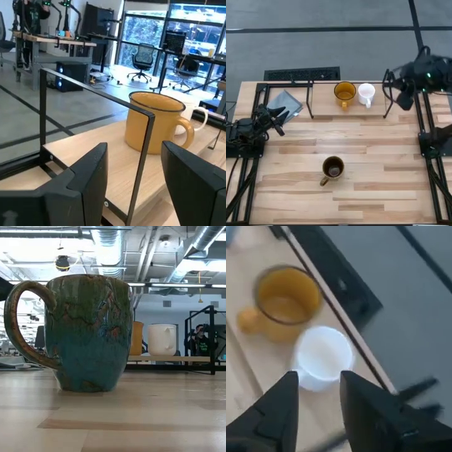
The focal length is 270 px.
Between the yellow mug near (285,300) and the white mug near (323,354), which is further from where the shot was taken? Tell me briefly.
the yellow mug
Quick check: how far is the yellow mug near (285,300) from the spot at pixel (370,336)? Round it. Answer in a sentence.
I'd say 119 cm.
Give the depth of the spot at pixel (300,316) relative to the camera. Round it. Tell me briefly.
50 cm from the camera.
Please estimate how far the spot at pixel (301,310) lies from the white mug near (323,354). Round it. Answer in a sentence.
It's about 12 cm.
Measure the spot at pixel (298,289) to the spot at pixel (383,428), straight line. Round it. Tell me briefly.
Around 43 cm.
